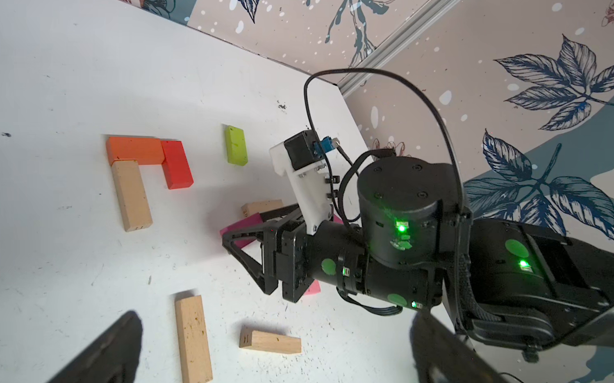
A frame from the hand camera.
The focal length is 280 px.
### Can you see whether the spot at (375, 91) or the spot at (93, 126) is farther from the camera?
the spot at (375, 91)

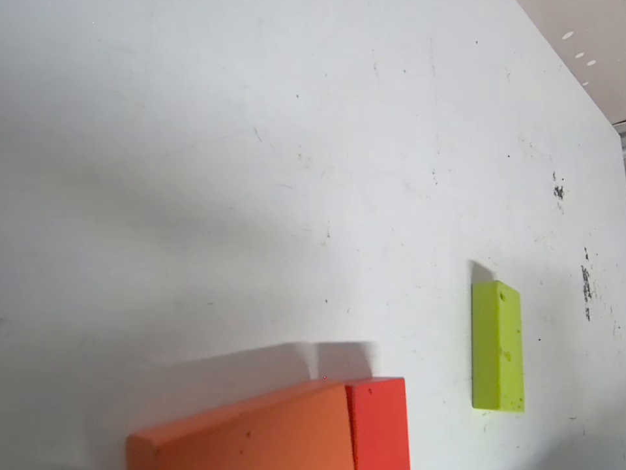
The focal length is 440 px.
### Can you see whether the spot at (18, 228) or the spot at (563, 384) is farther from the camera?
the spot at (563, 384)

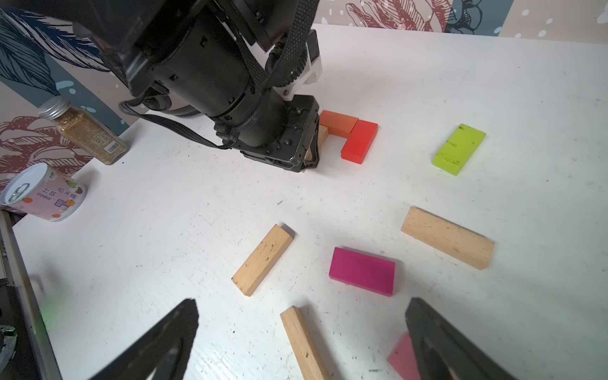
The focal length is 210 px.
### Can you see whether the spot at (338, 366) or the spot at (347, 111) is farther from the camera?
the spot at (347, 111)

